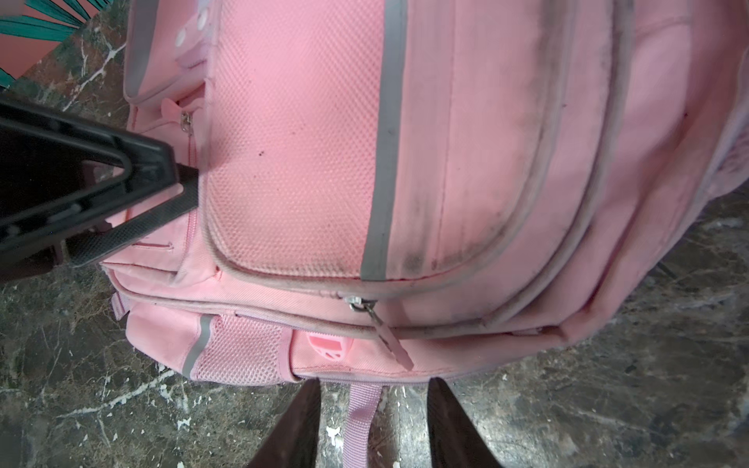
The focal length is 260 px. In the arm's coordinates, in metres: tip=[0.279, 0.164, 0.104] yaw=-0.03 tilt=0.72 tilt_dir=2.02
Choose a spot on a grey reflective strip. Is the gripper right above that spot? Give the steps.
Grey reflective strip: pixel (384, 141)
Going straight down, the gripper lands at: (420, 342)
Offset right in the image: about 0.009 m (measured parallel to the ground, though from here the point appears left of the landing spot)
Offset up in the image: about 0.086 m
Image right, in the arm's axes = (cos(yaw), sin(yaw)) = (cos(-0.03), sin(-0.03)) = (1.000, -0.030)
Image up, in the arm's axes = (-sin(yaw), cos(yaw)) = (0.030, 1.000)
Move = offset right * image right + offset up * image up = 0.009 * (1.000, -0.030) + 0.086 * (0.030, 1.000) = (0.012, 0.086) m
Target = tip + move = (0.279, 0.164) + (0.012, 0.086) = (0.291, 0.250) m
Length of the move = sqrt(0.012^2 + 0.086^2) = 0.087 m
Lined up (within 0.02 m)? 0.087 >= 0.02, so no
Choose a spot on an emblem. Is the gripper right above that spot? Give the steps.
Emblem: pixel (327, 348)
Going straight down, the gripper lands at: (420, 342)
Offset right in the image: about -0.045 m
Offset up in the image: about 0.002 m
Image right, in the arm's axes = (cos(yaw), sin(yaw)) = (cos(-0.03), sin(-0.03)) = (1.000, -0.030)
Image up, in the arm's axes = (-sin(yaw), cos(yaw)) = (0.030, 1.000)
Move = offset right * image right + offset up * image up = -0.045 * (1.000, -0.030) + 0.002 * (0.030, 1.000) = (-0.045, 0.003) m
Target = tip + move = (0.279, 0.164) + (-0.045, 0.003) = (0.234, 0.167) m
Length of the move = sqrt((-0.045)^2 + 0.003^2) = 0.045 m
Lined up (within 0.02 m)? 0.045 >= 0.02, so no
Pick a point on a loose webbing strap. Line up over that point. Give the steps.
Loose webbing strap: pixel (359, 425)
Going straight down, the gripper lands at: (420, 342)
Offset right in the image: about -0.042 m
Offset up in the image: about -0.053 m
Image right, in the arm's axes = (cos(yaw), sin(yaw)) = (cos(-0.03), sin(-0.03)) = (1.000, -0.030)
Image up, in the arm's axes = (-sin(yaw), cos(yaw)) = (0.030, 1.000)
Move = offset right * image right + offset up * image up = -0.042 * (1.000, -0.030) + (-0.053) * (0.030, 1.000) = (-0.044, -0.052) m
Target = tip + move = (0.279, 0.164) + (-0.044, -0.052) = (0.235, 0.112) m
Length of the move = sqrt((-0.044)^2 + (-0.052)^2) = 0.068 m
Lined up before moving (within 0.02 m)? 0.068 >= 0.02, so no
